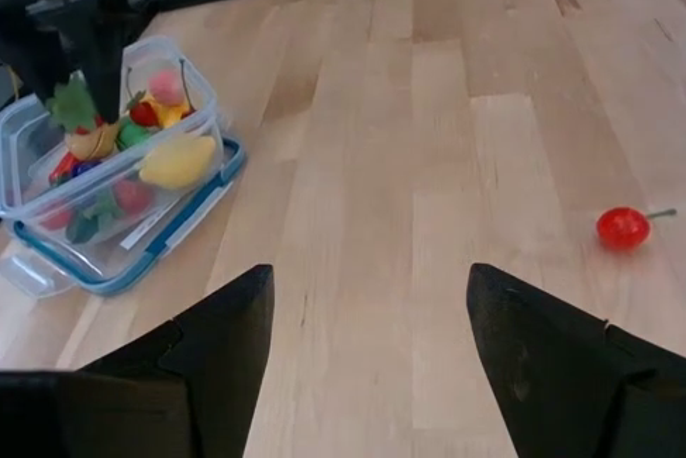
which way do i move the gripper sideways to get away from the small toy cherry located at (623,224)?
left
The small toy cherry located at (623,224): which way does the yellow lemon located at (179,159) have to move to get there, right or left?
right
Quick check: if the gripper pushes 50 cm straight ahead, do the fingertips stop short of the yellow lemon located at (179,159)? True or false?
false
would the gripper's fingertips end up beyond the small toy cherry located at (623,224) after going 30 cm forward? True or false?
true
